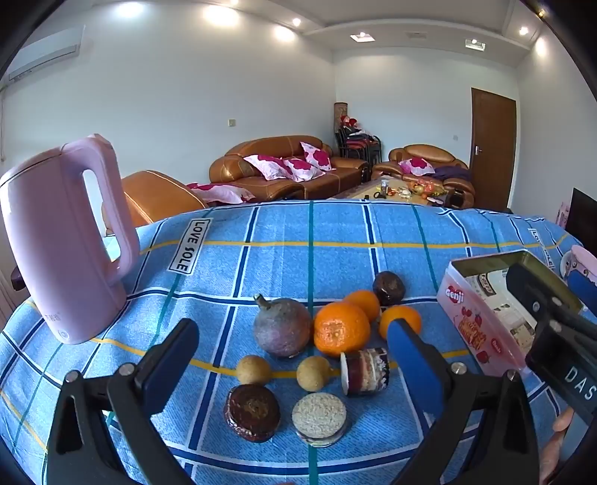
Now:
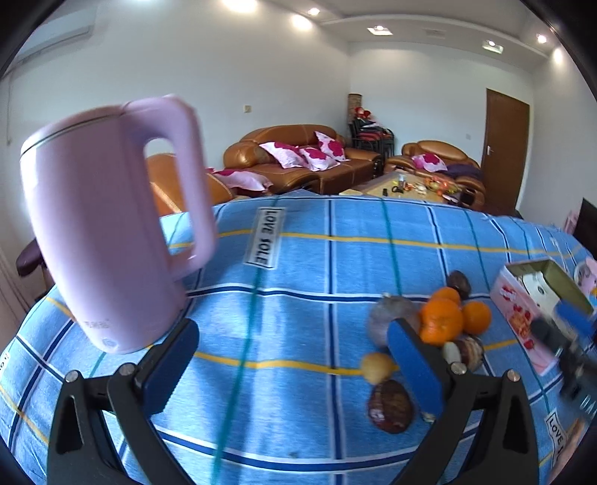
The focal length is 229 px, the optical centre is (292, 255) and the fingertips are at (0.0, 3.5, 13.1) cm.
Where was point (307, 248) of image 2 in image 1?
[223, 255]
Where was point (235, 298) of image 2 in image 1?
[154, 299]
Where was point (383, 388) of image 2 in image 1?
[235, 391]
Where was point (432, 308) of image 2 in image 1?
[325, 313]
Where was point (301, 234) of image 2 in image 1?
[220, 242]
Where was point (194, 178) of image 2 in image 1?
[113, 202]
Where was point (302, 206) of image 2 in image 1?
[229, 215]
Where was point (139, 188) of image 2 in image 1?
[76, 213]
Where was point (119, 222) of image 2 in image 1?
[62, 239]
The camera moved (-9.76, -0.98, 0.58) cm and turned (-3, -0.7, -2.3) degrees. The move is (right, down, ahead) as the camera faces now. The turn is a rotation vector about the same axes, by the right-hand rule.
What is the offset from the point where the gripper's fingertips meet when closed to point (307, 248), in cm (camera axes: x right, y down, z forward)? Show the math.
Same point in image 1: (223, 255)
Lens distortion: small
With the camera's turn undone = (223, 255) rotated by (3, 0.7, 2.3) degrees = (226, 240)
Disparity in x = 226 - 307 = -81 px
Pixels from centre = 226 - 292 = -66 px
Depth = (focal length · move right - pixels from centre · move ahead) / disparity = (229 · (-9.76) - (-66) · 0.58) / (-81) = (-2235.04 - (-38.28)) / (-81) = -2196.76 / (-81) = 27.1 cm
Right of the camera = (x - centre x) · depth / focal length = (307 - 292) · 27.1 / 229 = 1.8 cm
Down from the camera = (y - centre y) · depth / focal length = (248 - 255) · 27.1 / 229 = -0.8 cm
From the fingertips = (right, down, depth) - fingertips = (1.8, -0.8, 27.1) - (0.0, 3.5, 13.1) = (1.8, -4.3, 14.0) cm
Would closing now pinch that exact spot? no
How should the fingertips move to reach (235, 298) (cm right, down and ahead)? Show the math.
Same point in image 1: (154, 299)
Lens distortion: too large to triangulate
Depth by eye ≈ 22.2 cm
Right of the camera ≈ -5.7 cm
Down from the camera ≈ 4.3 cm
From the fingertips = (right, down, depth) - fingertips = (-5.7, 4.3, 22.2) - (0.0, 3.5, 13.1) = (-5.7, 0.8, 9.1) cm
Would closing now pinch that exact spot? no
